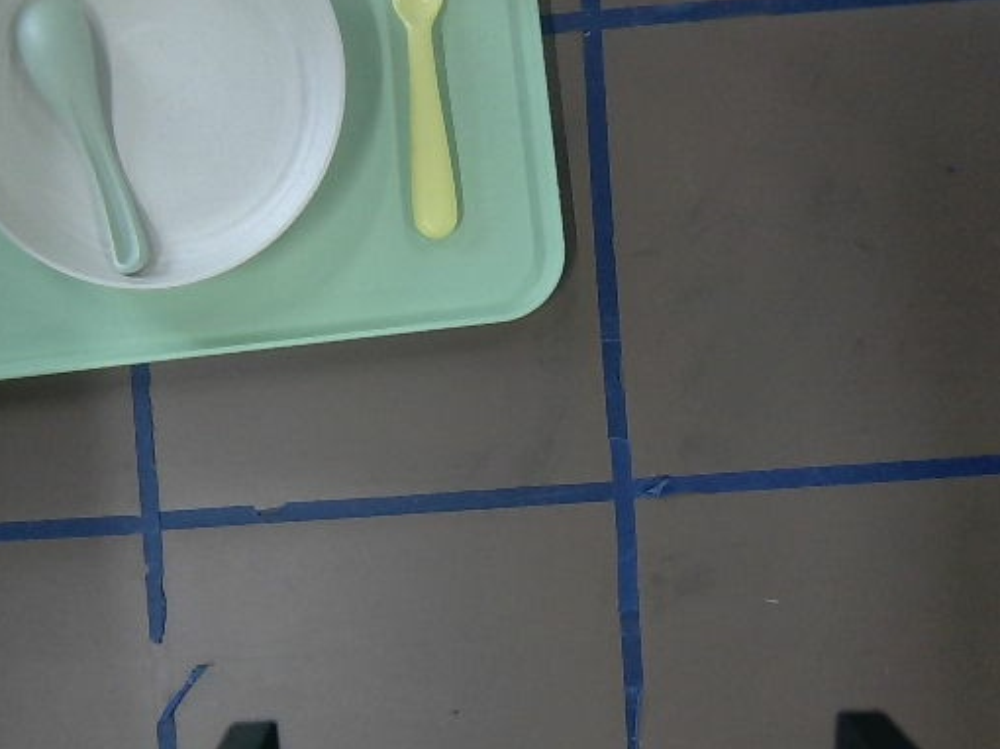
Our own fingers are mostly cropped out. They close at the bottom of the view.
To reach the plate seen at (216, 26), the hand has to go left.
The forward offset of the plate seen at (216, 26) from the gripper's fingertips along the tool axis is 32.3 cm.
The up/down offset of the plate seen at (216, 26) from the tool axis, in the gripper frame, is 22.0 cm up.
